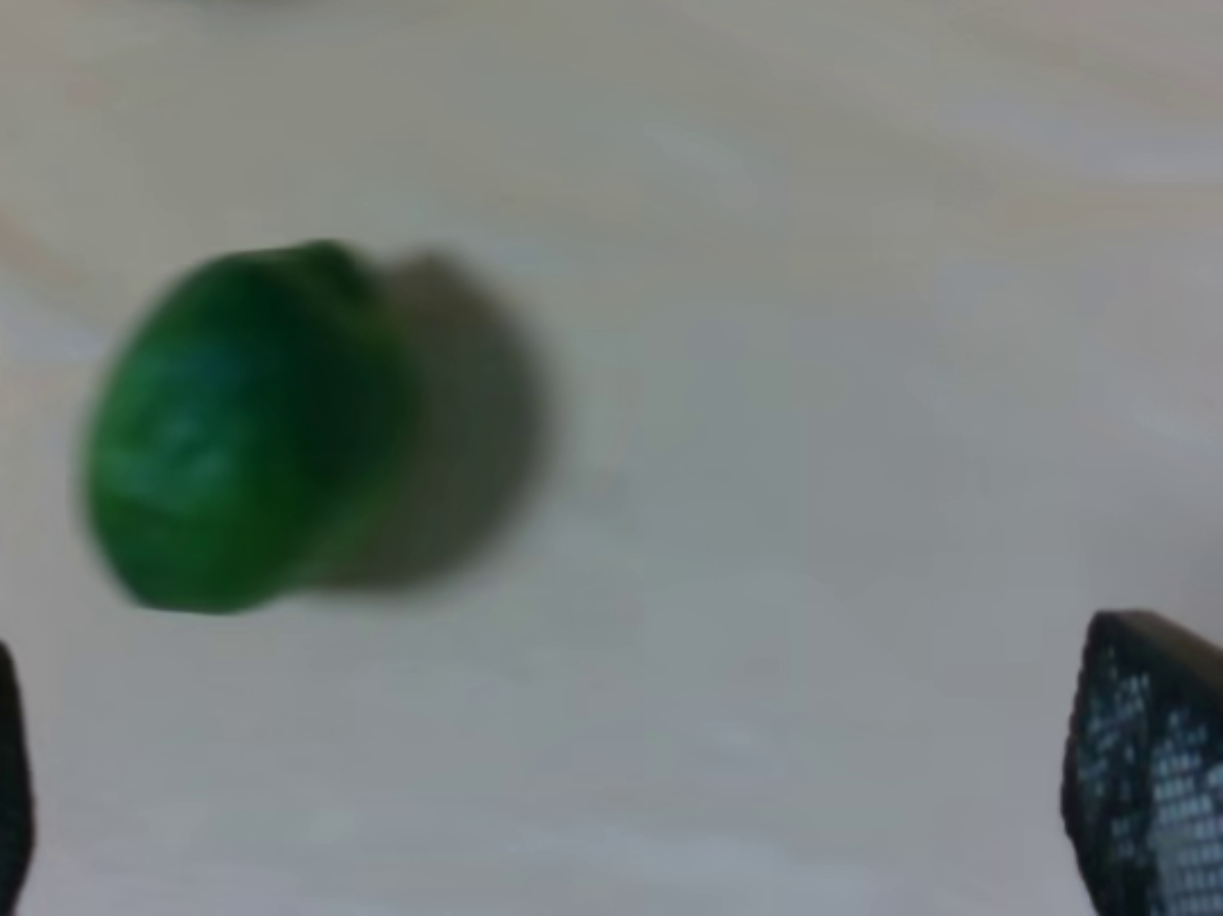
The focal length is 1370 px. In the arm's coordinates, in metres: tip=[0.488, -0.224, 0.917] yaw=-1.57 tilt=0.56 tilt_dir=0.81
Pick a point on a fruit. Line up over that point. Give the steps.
Fruit: pixel (256, 419)
Going straight down, the gripper lands at: (857, 498)
Offset right in the picture ≈ -0.103 m
Offset up in the picture ≈ 0.018 m
Picture right, in the arm's axes = (cos(yaw), sin(yaw)) = (cos(-1.57), sin(-1.57)) = (0.001, -1.000)
Picture up, in the arm's axes = (-sin(yaw), cos(yaw)) = (1.000, 0.001)
Move = offset right * picture right + offset up * picture up = -0.103 * (0.001, -1.000) + 0.018 * (1.000, 0.001) = (0.018, 0.103) m
Target = tip + move = (0.488, -0.224) + (0.018, 0.103) = (0.506, -0.121) m
Length of the move = sqrt(0.018^2 + 0.103^2) = 0.105 m
Already lined up (within 0.02 m)? 0.105 >= 0.02, so no
